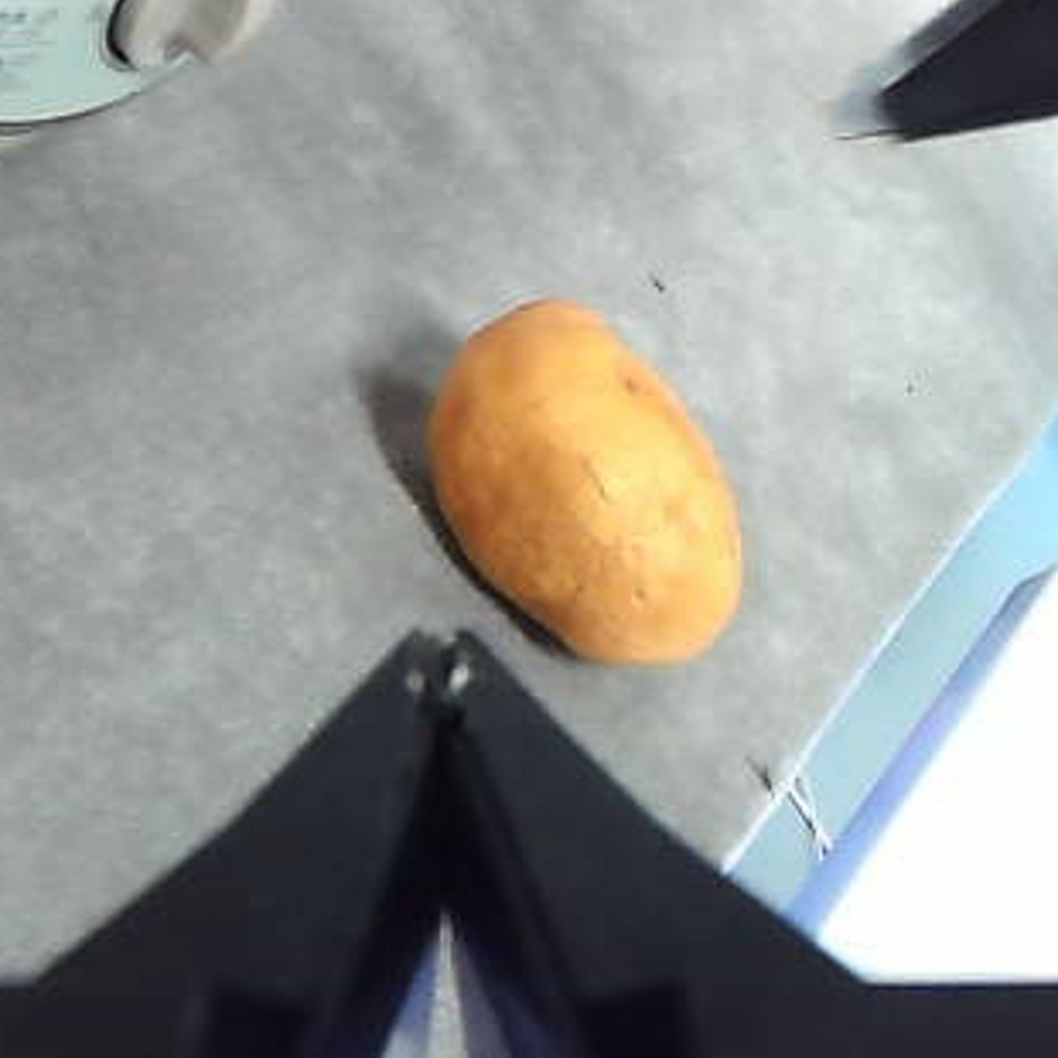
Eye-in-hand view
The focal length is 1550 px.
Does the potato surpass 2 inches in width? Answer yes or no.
Yes
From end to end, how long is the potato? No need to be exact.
4 inches
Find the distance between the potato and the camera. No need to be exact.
14 inches
